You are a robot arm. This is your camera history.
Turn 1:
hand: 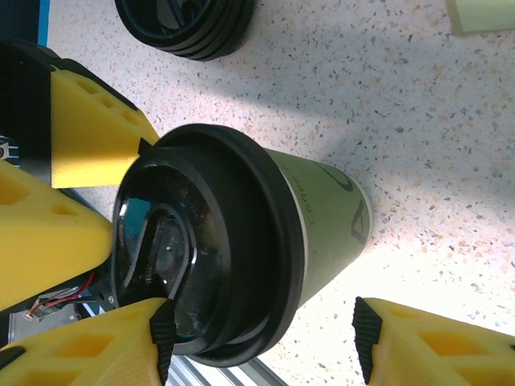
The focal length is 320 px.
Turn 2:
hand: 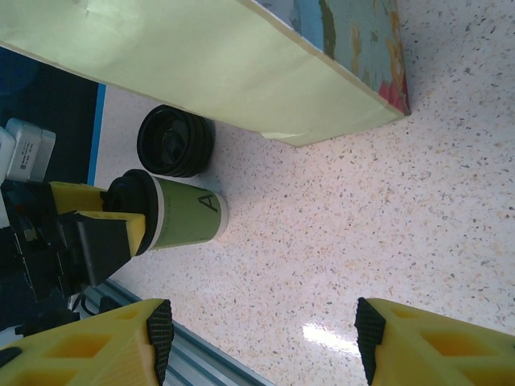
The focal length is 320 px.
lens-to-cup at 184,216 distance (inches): 13.0
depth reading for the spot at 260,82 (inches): 7.1
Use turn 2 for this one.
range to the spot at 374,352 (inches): 3.2
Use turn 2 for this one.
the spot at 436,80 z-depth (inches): 9.2
